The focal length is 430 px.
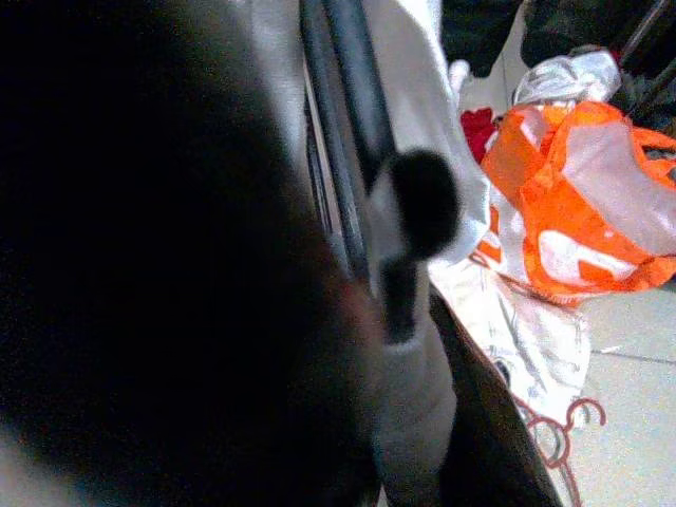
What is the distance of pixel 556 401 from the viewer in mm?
750

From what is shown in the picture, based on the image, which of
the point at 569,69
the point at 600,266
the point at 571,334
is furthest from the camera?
the point at 569,69

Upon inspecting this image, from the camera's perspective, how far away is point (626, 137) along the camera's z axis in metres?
0.668

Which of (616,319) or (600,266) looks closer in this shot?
(600,266)

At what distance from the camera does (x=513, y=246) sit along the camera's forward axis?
76.9cm

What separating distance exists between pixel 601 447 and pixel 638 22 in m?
0.897

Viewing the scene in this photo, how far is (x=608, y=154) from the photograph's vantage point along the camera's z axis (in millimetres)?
689

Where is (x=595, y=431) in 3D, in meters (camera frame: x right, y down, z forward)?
(0.466, 0.327, 0.761)

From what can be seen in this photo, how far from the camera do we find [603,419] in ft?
2.512

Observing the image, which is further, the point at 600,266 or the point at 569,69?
the point at 569,69

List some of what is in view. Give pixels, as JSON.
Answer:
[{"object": "red hanger", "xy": [555, 428]}]

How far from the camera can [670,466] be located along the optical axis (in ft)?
2.440

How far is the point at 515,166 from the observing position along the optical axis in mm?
687

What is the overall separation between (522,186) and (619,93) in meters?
0.454

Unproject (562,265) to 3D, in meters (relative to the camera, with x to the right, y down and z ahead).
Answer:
(0.381, 0.027, 0.712)

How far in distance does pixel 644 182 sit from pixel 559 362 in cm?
34.3

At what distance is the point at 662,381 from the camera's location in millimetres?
815

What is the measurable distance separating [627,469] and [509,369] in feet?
0.848
